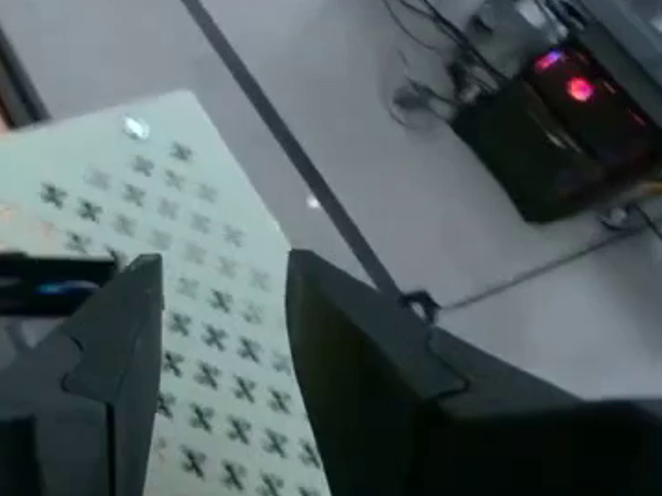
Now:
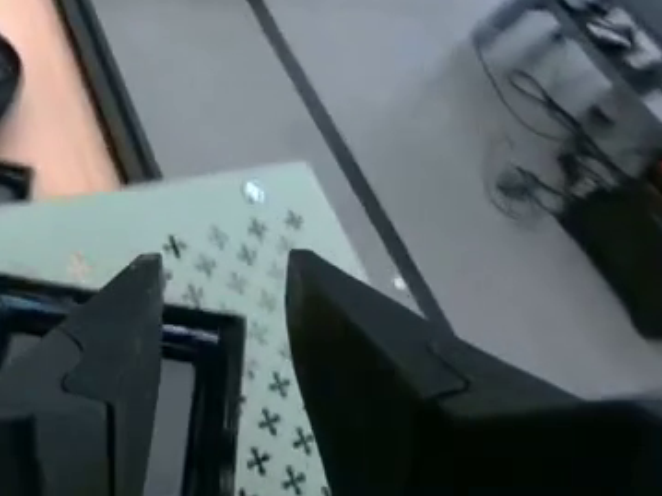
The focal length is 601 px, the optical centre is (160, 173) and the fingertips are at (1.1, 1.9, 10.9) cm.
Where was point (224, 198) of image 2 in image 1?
[103, 137]
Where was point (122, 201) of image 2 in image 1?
out of view
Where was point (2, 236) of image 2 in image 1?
out of view
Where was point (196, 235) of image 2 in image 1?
[75, 179]
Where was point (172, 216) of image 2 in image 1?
[48, 163]
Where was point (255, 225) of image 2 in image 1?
[140, 163]
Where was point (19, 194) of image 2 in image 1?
out of view
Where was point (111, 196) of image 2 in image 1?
out of view
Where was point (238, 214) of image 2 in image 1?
[121, 153]
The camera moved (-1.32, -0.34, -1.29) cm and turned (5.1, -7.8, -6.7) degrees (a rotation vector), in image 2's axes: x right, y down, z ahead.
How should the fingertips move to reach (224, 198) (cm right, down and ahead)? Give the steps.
In image 1: (103, 137)
Lens distortion: small
With the camera's turn undone = (103, 137) rotated by (-5.1, 7.8, 6.7) degrees = (186, 189)
Parallax in x = 186 - 224 = -38 px
Pixels from centre = 186 - 160 = 26 px
Depth = (focal length × move right - pixels from centre × move ahead) / parallax = (601 × (-1.32) - 26 × (-1.29)) / (-38) = (-793.32 - (-33.54)) / (-38) = -759.78 / (-38) = 20.0 cm
Right of the camera = (x - centre x) × depth / focal length = (224 - 160) × 20.0 / 601 = 2.1 cm
Down from the camera = (y - centre y) × depth / focal length = (198 - 173) × 20.0 / 601 = 0.8 cm
From the fingertips = (right, down, depth) - fingertips = (2.1, 0.8, 20.0) - (1.1, 1.9, 10.9) = (1.0, -1.1, 9.1) cm
Between the fingers? no
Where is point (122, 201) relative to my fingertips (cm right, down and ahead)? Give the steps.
In image 1: out of view, so can't triangulate
Depth ≈ 18.9 cm
Right of the camera = (x - centre x) × depth / focal length = (122 - 160) × 18.9 / 601 = -1.2 cm
Down from the camera = (y - centre y) × depth / focal length = (201 - 173) × 18.9 / 601 = 0.9 cm
From the fingertips = (right, down, depth) - fingertips = (-1.2, 0.9, 18.9) - (1.1, 1.9, 10.9) = (-2.3, -1.0, 8.0) cm
Between the fingers? no
